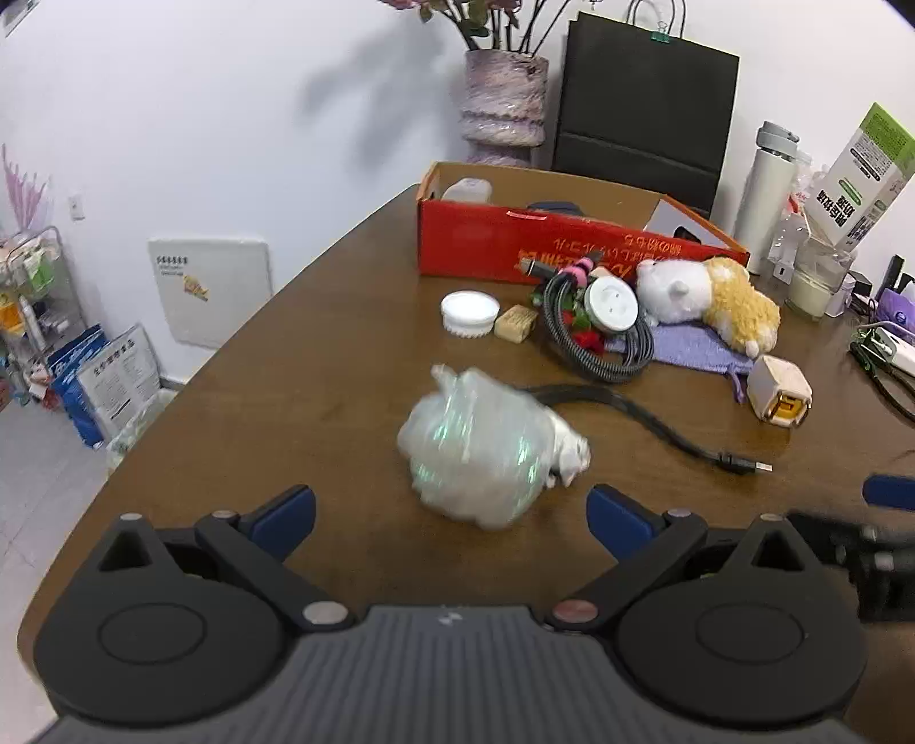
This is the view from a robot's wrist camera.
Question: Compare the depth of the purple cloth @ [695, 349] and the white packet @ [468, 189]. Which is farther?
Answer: the white packet

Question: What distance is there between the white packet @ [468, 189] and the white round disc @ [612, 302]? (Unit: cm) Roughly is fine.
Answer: That's roughly 21cm.

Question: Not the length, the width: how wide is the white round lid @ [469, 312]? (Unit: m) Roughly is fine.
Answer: It's about 0.04m across.

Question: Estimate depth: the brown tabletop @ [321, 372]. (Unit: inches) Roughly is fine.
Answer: Approximately 10in.

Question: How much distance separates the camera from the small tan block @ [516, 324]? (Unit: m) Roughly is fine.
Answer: 0.30m or so.

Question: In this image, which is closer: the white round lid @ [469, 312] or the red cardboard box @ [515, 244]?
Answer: That would be the white round lid.

